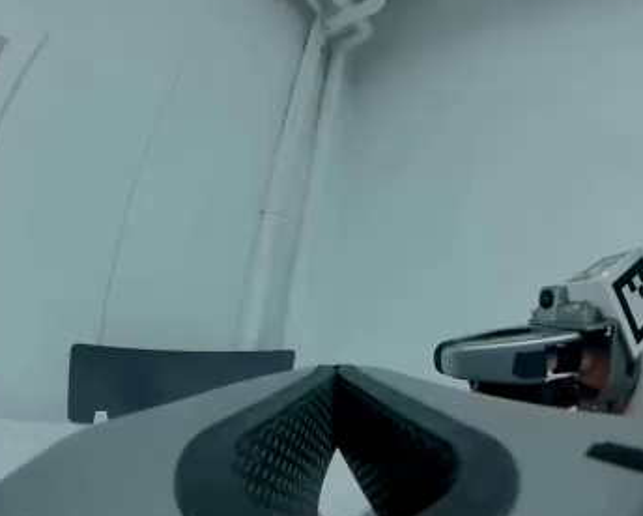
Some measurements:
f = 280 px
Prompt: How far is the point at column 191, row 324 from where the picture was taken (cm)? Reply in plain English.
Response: The estimated depth of the point at column 191, row 324 from the camera is 100.8 cm.

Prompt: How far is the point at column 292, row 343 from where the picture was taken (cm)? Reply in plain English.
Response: The estimated depth of the point at column 292, row 343 from the camera is 126.3 cm.

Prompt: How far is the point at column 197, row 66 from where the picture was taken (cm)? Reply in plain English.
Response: The estimated depth of the point at column 197, row 66 from the camera is 93.9 cm.

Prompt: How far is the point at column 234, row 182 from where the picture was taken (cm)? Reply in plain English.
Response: The estimated depth of the point at column 234, row 182 from the camera is 112.0 cm.

